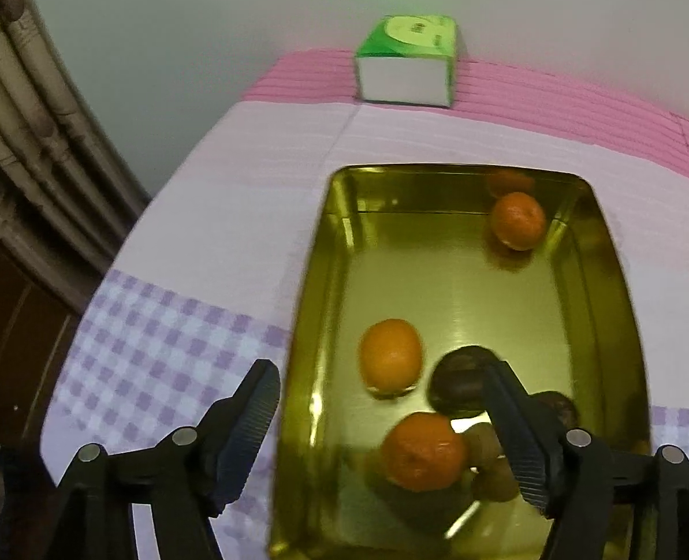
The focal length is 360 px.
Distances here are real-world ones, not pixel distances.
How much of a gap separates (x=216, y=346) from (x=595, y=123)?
0.414 metres

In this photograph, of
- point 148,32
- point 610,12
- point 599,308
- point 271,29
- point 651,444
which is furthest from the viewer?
point 148,32

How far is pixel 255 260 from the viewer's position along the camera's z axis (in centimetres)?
25.5

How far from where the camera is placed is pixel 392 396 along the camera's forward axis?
190mm

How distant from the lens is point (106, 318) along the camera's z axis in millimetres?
253

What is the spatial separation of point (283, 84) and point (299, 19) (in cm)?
11.5

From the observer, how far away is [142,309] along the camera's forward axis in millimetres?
251

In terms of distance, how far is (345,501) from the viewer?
6.48 inches

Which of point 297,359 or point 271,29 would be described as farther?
point 271,29

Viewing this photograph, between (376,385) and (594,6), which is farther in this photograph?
(594,6)

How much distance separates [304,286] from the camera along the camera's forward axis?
0.181 metres

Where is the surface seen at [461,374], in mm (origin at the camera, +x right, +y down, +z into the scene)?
(57, 47, 164)

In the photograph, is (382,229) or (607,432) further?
(382,229)

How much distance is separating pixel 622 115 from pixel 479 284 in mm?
311

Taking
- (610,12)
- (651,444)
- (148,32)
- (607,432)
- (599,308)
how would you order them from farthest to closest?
(148,32)
(610,12)
(599,308)
(607,432)
(651,444)

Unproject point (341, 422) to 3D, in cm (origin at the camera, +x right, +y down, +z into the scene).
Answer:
(-0.3, 8.0, 18.8)

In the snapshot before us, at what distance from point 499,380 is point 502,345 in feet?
0.370

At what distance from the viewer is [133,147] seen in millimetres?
790

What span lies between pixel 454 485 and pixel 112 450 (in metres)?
0.230

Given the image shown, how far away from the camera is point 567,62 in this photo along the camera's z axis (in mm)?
313

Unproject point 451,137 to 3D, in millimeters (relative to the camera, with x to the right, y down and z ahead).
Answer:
(96, -130, 294)

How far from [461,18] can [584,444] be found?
1.476ft

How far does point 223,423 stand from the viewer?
0.081m
